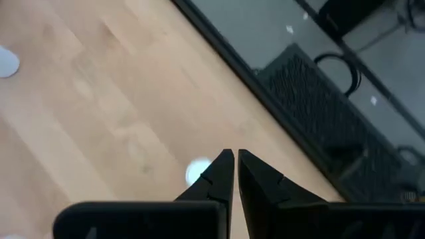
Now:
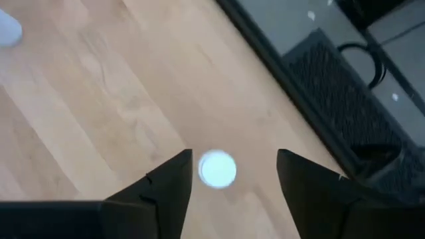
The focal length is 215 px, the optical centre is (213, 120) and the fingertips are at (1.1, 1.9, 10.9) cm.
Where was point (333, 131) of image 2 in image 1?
[307, 136]
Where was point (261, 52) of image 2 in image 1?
[237, 70]
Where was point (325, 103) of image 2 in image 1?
[305, 111]
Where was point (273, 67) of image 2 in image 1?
[249, 83]
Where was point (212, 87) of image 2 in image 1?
[195, 104]
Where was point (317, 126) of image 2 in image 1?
[293, 133]
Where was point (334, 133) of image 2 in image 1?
[308, 138]
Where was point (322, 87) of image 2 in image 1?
[301, 96]
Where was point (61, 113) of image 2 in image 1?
[57, 134]
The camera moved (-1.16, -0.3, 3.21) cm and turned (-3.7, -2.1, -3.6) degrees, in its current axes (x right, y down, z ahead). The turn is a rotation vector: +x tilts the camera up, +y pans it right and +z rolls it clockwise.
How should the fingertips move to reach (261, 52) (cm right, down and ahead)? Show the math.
Same point in image 1: (237, 70)
Lens distortion: small
Corrected for the turn = (237, 70) rotated by (3.7, 2.1, 3.6) degrees = (249, 57)
Parallax in x = 249 - 261 = -12 px
Pixels from centre = 249 - 213 = 36 px
Depth = (focal length * move right - pixels from centre * move ahead) / parallax = (215 * (-1.16) - 36 * 3.21) / (-12) = (-249.4 - 115.56) / (-12) = -364.96 / (-12) = 30.4 cm
Right of the camera = (x - centre x) * depth / focal length = (261 - 213) * 30.4 / 215 = 6.8 cm
Down from the camera = (y - centre y) * depth / focal length = (52 - 120) * 30.4 / 215 = -9.6 cm
From the fingertips = (right, down, depth) - fingertips = (6.8, -9.6, 30.4) - (1.1, 1.9, 10.9) = (5.7, -11.5, 19.5) cm
If I closed now, would that point be between the fingertips? no
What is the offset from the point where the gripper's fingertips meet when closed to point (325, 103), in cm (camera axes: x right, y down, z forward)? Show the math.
Same point in image 1: (305, 111)
Lens distortion: small
Corrected for the turn = (305, 111) rotated by (3.7, 2.1, 3.6) degrees = (316, 103)
Parallax in x = 316 - 325 = -9 px, too small to triangulate
Depth: about 30.4 cm
Right of the camera = (x - centre x) * depth / focal length = (325 - 213) * 30.4 / 215 = 15.8 cm
Down from the camera = (y - centre y) * depth / focal length = (103 - 120) * 30.4 / 215 = -2.4 cm
From the fingertips = (right, down, depth) - fingertips = (15.8, -2.4, 30.4) - (1.1, 1.9, 10.9) = (14.7, -4.3, 19.5) cm
If I closed now, would that point be between the fingertips? no
